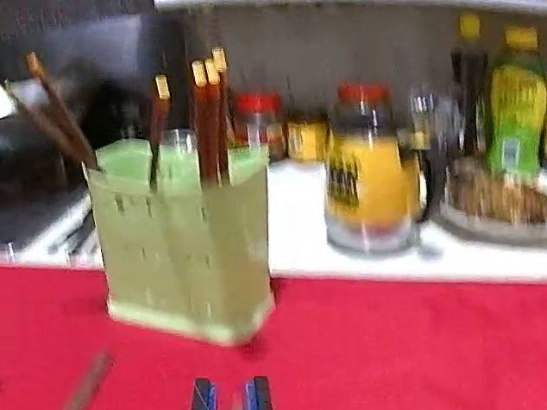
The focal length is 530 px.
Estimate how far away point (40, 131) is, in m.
0.69
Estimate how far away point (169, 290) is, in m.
0.43
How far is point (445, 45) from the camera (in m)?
0.77
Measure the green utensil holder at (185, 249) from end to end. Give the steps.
Actual size ≈ 16.7 cm
Edges: (176, 148), (184, 335)
Size in pixels = √((184 - 176)² + (335 - 148)²) = 187 px
